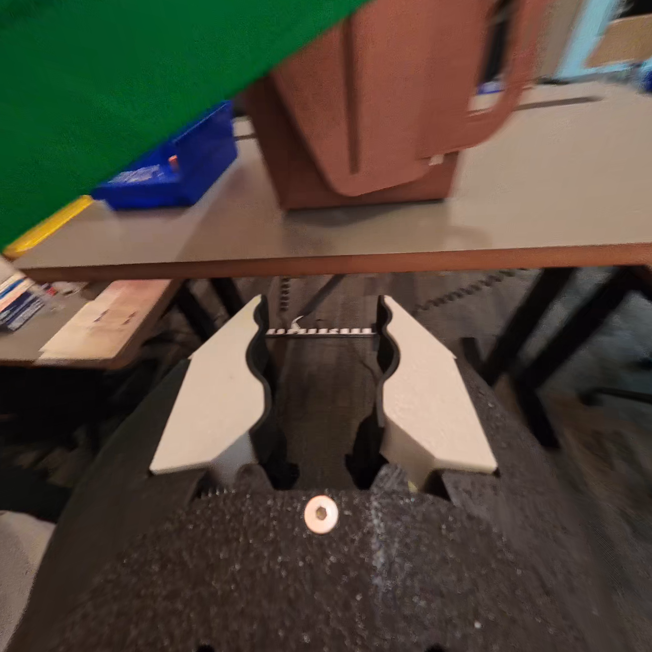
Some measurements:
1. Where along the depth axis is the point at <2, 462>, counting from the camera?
Maybe 48.5 centimetres.
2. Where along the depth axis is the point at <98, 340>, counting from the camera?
Maybe 70.0 centimetres.
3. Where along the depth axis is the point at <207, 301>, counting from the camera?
Maybe 189.7 centimetres.
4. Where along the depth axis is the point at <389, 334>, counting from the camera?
Maybe 10.3 centimetres.
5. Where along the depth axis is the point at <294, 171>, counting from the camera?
Maybe 39.5 centimetres.
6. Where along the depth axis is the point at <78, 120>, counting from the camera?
Maybe 10.9 centimetres.
